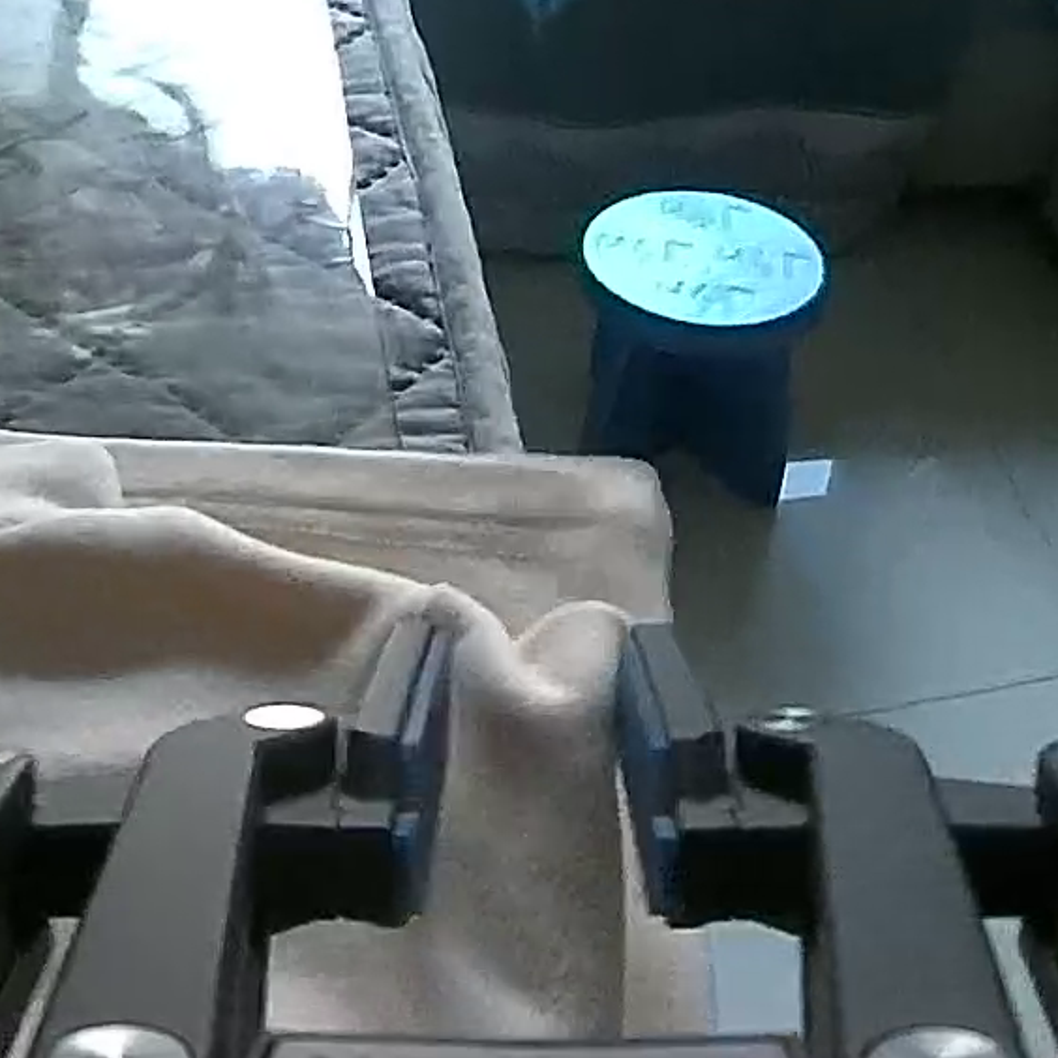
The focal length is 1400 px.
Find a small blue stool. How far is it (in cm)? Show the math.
Pixel: (710, 286)
Edges: (597, 315), (791, 358)
Size in the image = √((791 − 597)² + (358 − 315)²) = 199 px
Actual size ≈ 15.8 cm
Depth = focal length × actual size / size in the image = 1400 × 15.8 / 199 = 111.2 cm
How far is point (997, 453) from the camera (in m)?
1.24
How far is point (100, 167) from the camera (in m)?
0.32
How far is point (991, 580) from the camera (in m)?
1.11
